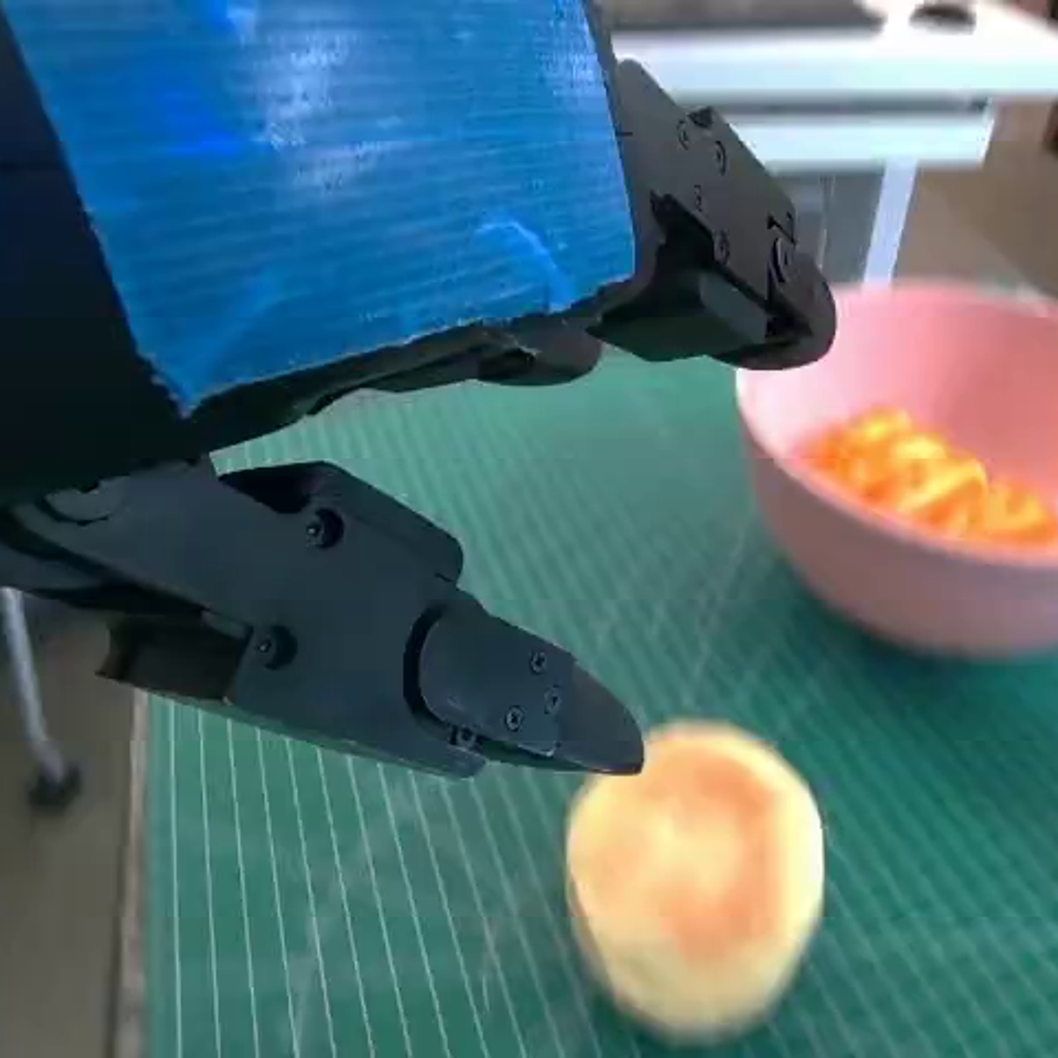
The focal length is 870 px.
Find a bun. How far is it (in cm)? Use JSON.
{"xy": [693, 878], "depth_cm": 22.7}
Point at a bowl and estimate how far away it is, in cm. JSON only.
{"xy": [1012, 497], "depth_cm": 36.2}
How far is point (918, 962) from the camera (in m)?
0.263
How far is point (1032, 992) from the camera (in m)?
0.257
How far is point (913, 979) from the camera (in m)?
0.259
